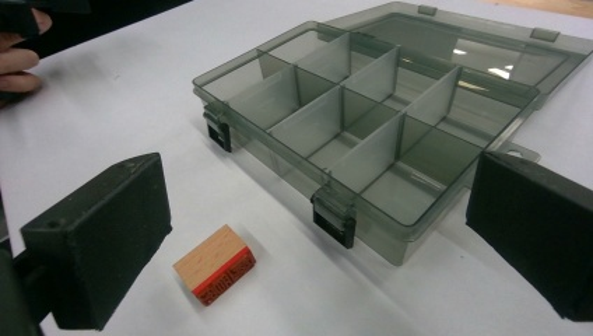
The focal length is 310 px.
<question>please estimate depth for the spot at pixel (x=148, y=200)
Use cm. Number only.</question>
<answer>7.6</answer>
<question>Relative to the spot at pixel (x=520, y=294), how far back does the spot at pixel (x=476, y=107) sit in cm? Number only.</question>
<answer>6.9</answer>
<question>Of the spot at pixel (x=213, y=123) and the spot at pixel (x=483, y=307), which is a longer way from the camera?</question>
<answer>spot at pixel (x=213, y=123)</answer>
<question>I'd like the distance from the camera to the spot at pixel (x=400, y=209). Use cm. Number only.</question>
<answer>17.9</answer>
